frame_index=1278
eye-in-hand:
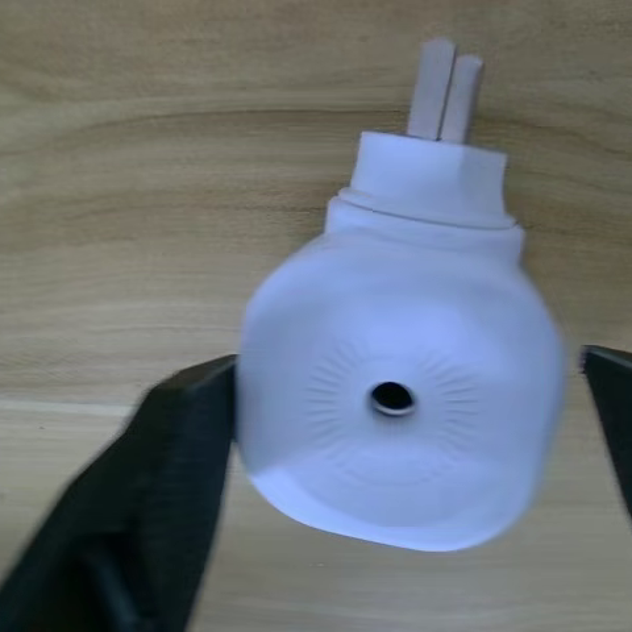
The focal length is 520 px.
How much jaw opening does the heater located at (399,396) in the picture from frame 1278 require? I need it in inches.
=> around 1.8 inches
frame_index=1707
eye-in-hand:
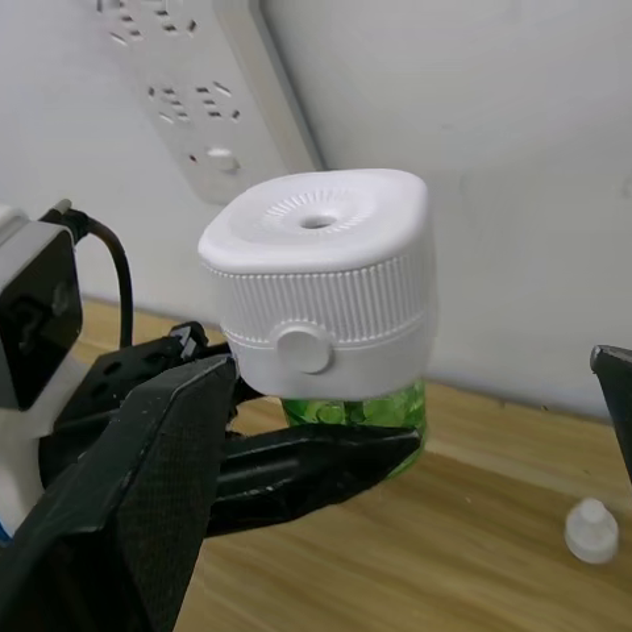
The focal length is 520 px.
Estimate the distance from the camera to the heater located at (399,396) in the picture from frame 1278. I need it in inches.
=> around 3.5 inches
